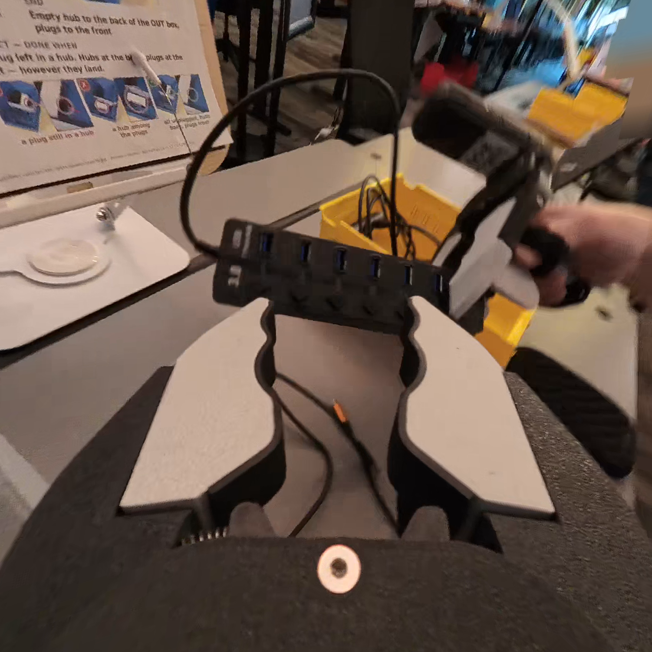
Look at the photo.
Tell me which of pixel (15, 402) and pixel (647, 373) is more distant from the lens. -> pixel (647, 373)
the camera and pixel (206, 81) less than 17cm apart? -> No.
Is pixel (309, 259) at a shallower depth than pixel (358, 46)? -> Yes.
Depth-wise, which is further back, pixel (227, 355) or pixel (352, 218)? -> pixel (352, 218)
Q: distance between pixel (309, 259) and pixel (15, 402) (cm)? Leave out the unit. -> 29.1
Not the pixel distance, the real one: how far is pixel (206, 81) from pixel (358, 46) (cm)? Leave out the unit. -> 107.8
